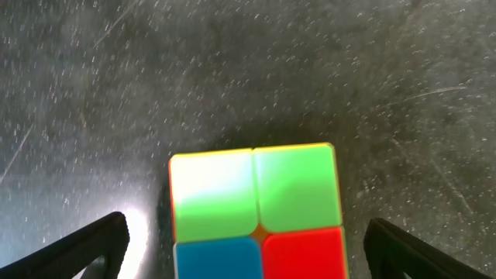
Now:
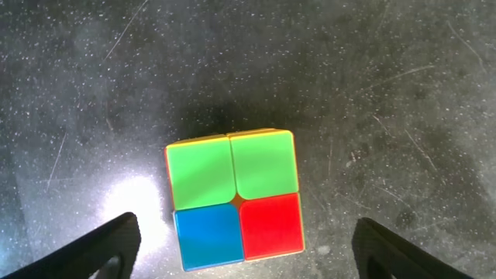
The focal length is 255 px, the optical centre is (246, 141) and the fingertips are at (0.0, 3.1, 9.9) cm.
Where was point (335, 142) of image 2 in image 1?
[344, 167]
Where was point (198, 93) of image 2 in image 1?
[187, 94]
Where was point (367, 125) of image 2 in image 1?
[384, 149]
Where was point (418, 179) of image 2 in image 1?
[450, 223]
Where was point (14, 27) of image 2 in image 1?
[3, 11]
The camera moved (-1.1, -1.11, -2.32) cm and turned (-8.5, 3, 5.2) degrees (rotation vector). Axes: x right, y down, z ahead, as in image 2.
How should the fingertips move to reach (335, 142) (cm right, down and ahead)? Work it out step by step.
In image 1: (344, 167)
Lens distortion: small
Corrected for the turn = (344, 167) rotated by (8.5, -3, -5.2) degrees = (329, 121)
Parallax in y = 121 - 142 = -21 px
Pixels from centre = 121 - 141 = -20 px
Depth = (focal length · move down - pixels from centre · move ahead) / parallax = (255 · (-1.11) - (-20) · (-2.32)) / (-21) = (-283.05 - 46.4) / (-21) = -329.45 / (-21) = 15.7 cm
Right of the camera = (x - centre x) · depth / focal length = (335 - 246) · 15.7 / 255 = 5.5 cm
Down from the camera = (y - centre y) · depth / focal length = (142 - 141) · 15.7 / 255 = 0.1 cm
Offset = (right, down, depth) - fingertips = (5.5, 0.1, 15.7) - (0.0, 3.1, 9.9) = (5.5, -3.0, 5.8) cm
Between the fingers? no
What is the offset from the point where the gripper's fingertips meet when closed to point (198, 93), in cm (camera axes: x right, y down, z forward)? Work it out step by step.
In image 1: (187, 94)
Lens distortion: small
Corrected for the turn = (187, 94) rotated by (8.5, -3, -5.2) degrees = (164, 59)
Parallax in x = 164 - 198 = -34 px
Pixels from centre = 164 - 246 = -82 px
Depth = (focal length · move right - pixels from centre · move ahead) / parallax = (255 · (-1.1) - (-82) · (-2.32)) / (-34) = (-280.5 - 190.24) / (-34) = -470.74 / (-34) = 13.8 cm
Right of the camera = (x - centre x) · depth / focal length = (198 - 246) · 13.8 / 255 = -2.6 cm
Down from the camera = (y - centre y) · depth / focal length = (93 - 141) · 13.8 / 255 = -2.6 cm
Offset = (right, down, depth) - fingertips = (-2.6, -2.6, 13.8) - (0.0, 3.1, 9.9) = (-2.6, -5.7, 3.9) cm
Between the fingers? no
